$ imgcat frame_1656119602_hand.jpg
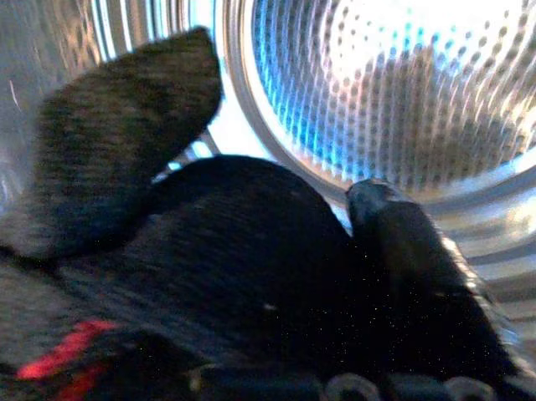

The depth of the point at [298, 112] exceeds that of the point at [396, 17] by 7.9 cm.
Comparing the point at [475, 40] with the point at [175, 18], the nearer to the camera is the point at [475, 40].
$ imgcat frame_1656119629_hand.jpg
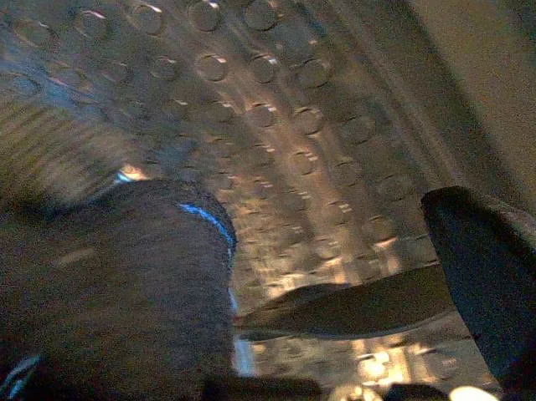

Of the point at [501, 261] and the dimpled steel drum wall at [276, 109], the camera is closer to the point at [501, 261].
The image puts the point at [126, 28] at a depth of 24.0 cm.
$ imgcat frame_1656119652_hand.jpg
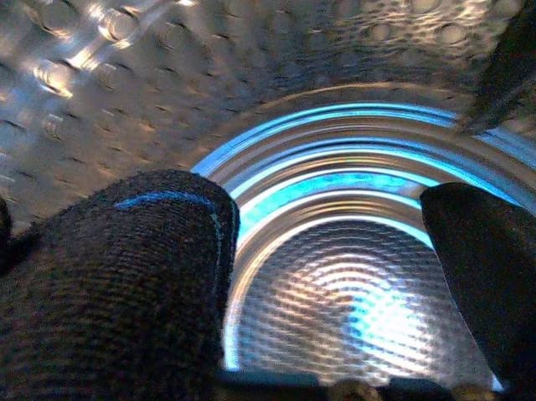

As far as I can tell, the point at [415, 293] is 40.9 cm from the camera.
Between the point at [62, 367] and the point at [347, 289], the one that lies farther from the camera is the point at [347, 289].
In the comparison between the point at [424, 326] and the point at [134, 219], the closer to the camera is the point at [134, 219].
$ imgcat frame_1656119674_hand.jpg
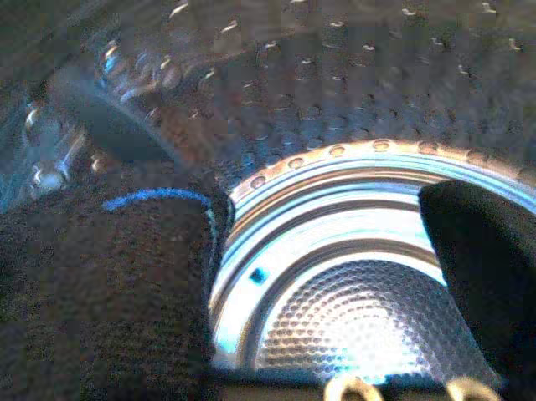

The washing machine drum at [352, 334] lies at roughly 44.0 cm from the camera.
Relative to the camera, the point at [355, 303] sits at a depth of 45.2 cm.
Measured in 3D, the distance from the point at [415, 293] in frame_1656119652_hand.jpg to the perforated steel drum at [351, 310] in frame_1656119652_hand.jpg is 7.9 cm.
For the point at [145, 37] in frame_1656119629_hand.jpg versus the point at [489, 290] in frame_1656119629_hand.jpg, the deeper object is the point at [145, 37] in frame_1656119629_hand.jpg.
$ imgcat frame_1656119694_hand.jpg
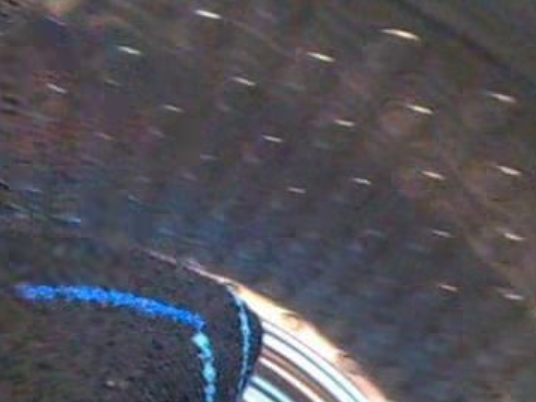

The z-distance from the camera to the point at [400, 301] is 37.4 cm.
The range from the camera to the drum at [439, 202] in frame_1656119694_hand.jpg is 30.7 cm.
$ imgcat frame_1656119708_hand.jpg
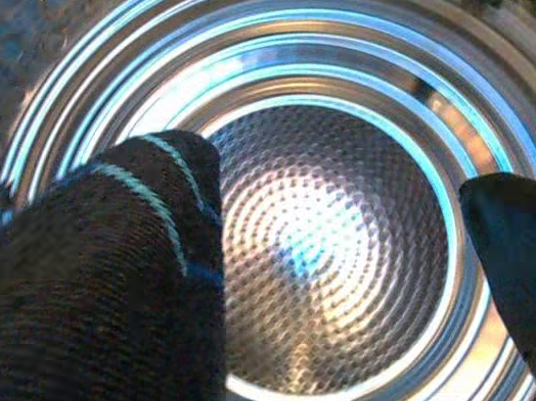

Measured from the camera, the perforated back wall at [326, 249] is 42.0 cm away.
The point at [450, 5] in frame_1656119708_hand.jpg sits 39.3 cm from the camera.
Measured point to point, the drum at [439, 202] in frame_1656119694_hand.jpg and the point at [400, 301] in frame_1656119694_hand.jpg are 9.2 cm apart.
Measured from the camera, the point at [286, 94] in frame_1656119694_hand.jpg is 29.8 cm away.
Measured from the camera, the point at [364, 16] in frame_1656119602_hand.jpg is 34.6 cm away.
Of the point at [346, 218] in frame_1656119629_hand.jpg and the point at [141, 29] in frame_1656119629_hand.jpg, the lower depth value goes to the point at [141, 29] in frame_1656119629_hand.jpg.
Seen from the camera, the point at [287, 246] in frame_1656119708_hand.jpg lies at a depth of 42.6 cm.
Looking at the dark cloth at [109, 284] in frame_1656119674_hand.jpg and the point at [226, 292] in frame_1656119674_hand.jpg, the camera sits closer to the dark cloth at [109, 284] in frame_1656119674_hand.jpg.
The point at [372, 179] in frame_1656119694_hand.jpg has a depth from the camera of 31.3 cm.
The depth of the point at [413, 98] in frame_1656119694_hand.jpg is 27.8 cm.
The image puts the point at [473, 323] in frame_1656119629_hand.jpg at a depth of 7.9 cm.
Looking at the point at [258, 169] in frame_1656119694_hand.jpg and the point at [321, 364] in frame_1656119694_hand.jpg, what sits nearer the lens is the point at [258, 169] in frame_1656119694_hand.jpg.
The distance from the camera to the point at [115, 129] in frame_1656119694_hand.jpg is 32.7 cm.
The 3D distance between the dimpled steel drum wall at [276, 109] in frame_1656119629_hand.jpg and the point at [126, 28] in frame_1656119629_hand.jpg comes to 12.3 cm.
